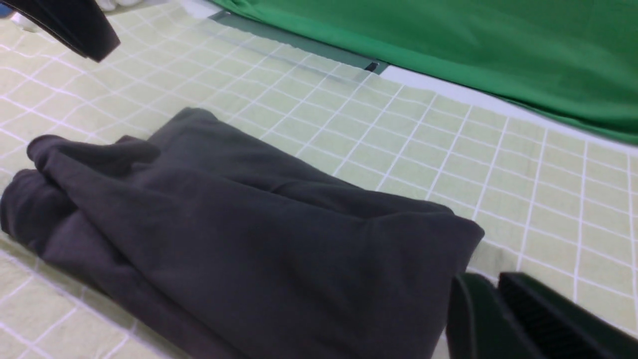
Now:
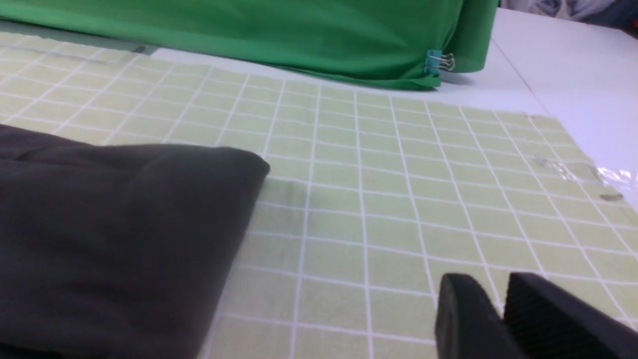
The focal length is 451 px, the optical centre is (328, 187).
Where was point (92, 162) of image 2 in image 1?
[332, 203]
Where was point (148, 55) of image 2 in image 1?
[378, 74]
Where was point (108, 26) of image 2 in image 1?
[348, 41]
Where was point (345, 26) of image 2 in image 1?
[591, 68]
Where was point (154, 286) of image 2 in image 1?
[370, 342]
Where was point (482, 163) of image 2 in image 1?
out of view
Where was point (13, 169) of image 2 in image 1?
[277, 206]
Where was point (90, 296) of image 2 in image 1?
[321, 337]
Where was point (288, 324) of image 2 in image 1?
out of view
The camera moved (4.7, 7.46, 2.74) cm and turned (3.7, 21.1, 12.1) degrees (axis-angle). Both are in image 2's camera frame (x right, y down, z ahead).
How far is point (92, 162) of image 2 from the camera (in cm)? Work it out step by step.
Match in image 1: (332, 203)
Lens distortion: small
With the camera's turn undone = (332, 203) rotated by (-3.7, -21.1, -12.1) degrees = (166, 252)
Parallax in y = 252 − 162 = 90 px
Pixels from centre = 252 − 187 = 65 px
Depth = (focal length × move down − pixels from centre × move ahead) ÷ parallax = (451 × 7.46 − 65 × 2.74) ÷ 90 = (3364.46 − 178.1) ÷ 90 = 3186.36 ÷ 90 = 35.4 cm
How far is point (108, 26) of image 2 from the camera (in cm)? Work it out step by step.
Match in image 1: (348, 41)
Lens distortion: small
With the camera's turn undone = (348, 41) rotated by (-3.7, -21.1, -12.1) degrees = (149, 81)
Parallax in y = 81 − 26 = 55 px
Pixels from centre = 81 − 187 = -106 px
Depth = (focal length × move down − pixels from centre × move ahead) ÷ parallax = (451 × 7.46 − (-106) × 2.74) ÷ 55 = (3364.46 − (-290.44)) ÷ 55 = 3654.9 ÷ 55 = 66.5 cm
